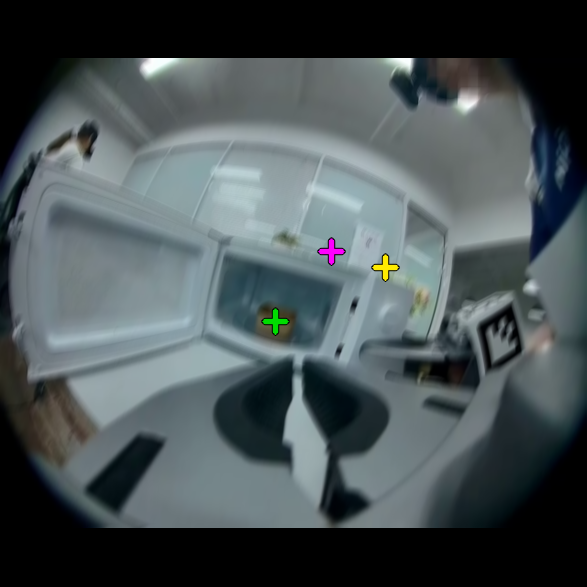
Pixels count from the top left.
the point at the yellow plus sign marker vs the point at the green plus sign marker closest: the point at the green plus sign marker
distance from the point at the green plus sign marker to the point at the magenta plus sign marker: 1.080 m
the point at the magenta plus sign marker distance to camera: 1.242 m
